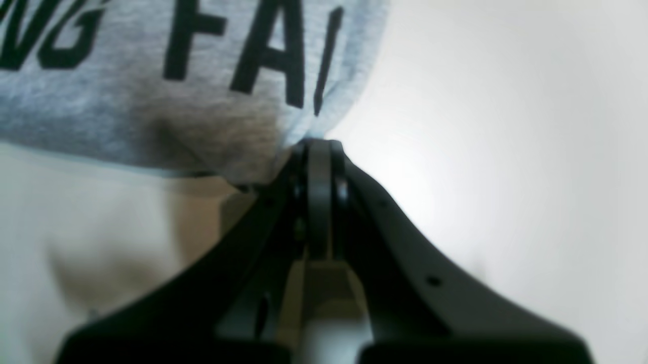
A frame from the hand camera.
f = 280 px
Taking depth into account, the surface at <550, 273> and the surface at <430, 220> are 2 in apart.
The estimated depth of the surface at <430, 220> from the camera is 5 in.
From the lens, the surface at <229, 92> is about 4 in away.
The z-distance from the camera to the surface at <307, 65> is 4 in.
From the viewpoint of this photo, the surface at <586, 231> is 4 in away.
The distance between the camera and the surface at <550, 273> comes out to 5 in.
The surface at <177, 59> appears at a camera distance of 4 in.
